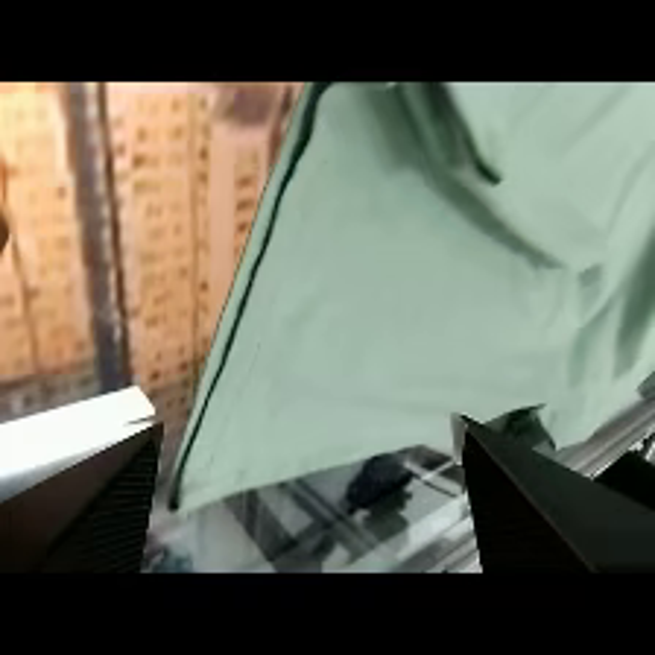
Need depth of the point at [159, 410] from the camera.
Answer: 0.298 m
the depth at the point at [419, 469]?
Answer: 0.508 m
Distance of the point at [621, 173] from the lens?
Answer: 0.476 m
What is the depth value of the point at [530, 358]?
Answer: 0.539 m
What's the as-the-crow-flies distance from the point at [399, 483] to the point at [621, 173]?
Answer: 0.262 m
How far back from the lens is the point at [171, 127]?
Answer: 0.232 m
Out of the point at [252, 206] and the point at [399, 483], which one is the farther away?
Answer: the point at [399, 483]
